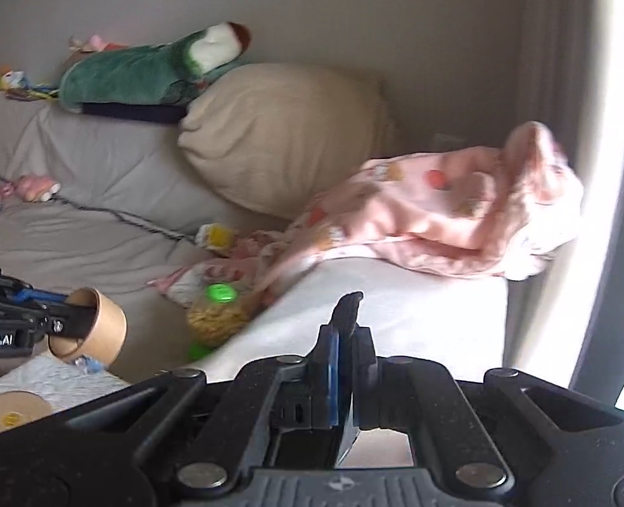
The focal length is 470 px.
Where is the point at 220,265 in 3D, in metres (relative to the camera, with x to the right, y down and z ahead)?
(-0.173, 0.023, 0.881)

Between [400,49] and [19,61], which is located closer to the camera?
[400,49]

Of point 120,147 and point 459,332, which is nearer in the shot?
point 459,332

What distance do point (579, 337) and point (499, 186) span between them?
27.8 centimetres

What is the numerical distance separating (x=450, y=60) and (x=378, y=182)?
0.592 m

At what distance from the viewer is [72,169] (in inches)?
49.10

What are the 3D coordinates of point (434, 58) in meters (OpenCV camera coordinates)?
(0.292, -0.465, 1.037)

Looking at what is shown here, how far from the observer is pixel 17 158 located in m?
1.328

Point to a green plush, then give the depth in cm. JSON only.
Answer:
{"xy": [146, 77], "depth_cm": 99.8}

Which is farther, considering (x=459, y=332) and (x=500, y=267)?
(x=500, y=267)

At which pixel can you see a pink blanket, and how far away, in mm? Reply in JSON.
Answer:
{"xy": [437, 216], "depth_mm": 545}

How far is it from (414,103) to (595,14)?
2.016 feet

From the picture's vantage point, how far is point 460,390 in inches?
3.20

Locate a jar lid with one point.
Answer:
(12, 416)

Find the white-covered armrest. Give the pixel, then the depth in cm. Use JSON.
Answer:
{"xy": [399, 311], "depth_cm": 48.4}

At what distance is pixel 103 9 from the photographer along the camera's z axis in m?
1.331

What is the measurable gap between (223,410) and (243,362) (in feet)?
1.107

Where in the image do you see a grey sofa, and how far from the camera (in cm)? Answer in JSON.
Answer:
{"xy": [70, 235], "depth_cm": 100.6}

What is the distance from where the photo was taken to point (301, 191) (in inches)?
38.10

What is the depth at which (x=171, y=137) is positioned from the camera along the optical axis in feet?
3.581

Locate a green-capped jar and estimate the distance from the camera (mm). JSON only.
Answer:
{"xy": [218, 314], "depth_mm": 617}

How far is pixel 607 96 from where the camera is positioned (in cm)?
50.3

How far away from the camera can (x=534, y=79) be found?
2.177 feet
